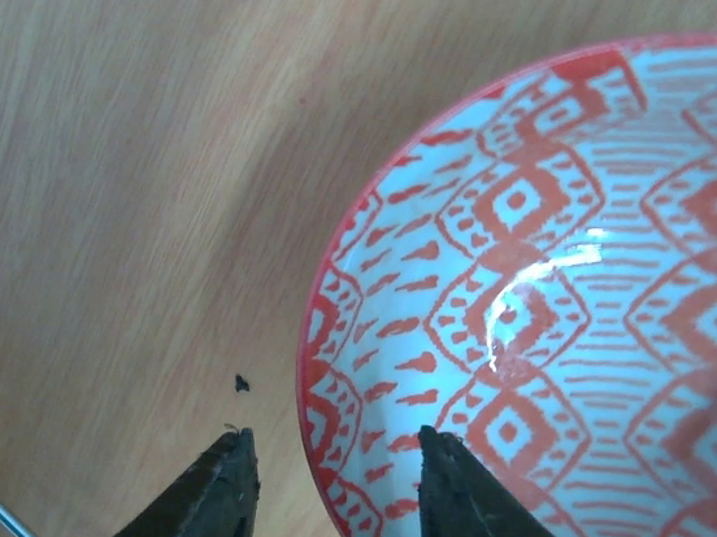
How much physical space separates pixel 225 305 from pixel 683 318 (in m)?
0.121

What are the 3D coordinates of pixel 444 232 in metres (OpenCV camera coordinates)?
(0.020, -0.008, 0.121)

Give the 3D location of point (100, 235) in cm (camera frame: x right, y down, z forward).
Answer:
(-8.0, -1.0, 15.4)

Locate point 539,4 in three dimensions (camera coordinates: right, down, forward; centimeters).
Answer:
(4.6, -6.8, 13.3)

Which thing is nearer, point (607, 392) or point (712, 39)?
point (712, 39)

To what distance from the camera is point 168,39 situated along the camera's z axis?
14.5 cm

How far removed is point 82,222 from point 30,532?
0.367 feet

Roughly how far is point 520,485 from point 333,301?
75 millimetres

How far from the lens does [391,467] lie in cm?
11.3

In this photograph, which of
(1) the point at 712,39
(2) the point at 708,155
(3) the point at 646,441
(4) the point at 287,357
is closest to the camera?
(1) the point at 712,39

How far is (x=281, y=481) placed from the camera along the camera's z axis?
156 millimetres

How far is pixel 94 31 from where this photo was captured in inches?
5.78

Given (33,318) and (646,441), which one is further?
(33,318)

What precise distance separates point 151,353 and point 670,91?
0.483 ft

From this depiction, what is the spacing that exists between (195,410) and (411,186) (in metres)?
0.106

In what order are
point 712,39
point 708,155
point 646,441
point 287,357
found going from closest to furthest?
point 712,39, point 708,155, point 646,441, point 287,357

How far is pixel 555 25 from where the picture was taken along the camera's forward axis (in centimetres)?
13.3

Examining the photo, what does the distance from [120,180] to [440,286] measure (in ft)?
0.330

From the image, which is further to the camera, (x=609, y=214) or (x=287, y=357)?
(x=287, y=357)

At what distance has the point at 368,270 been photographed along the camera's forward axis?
3.99 inches

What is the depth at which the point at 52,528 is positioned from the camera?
16.8 centimetres

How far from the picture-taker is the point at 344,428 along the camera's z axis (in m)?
0.102

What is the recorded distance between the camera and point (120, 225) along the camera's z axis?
0.153 meters
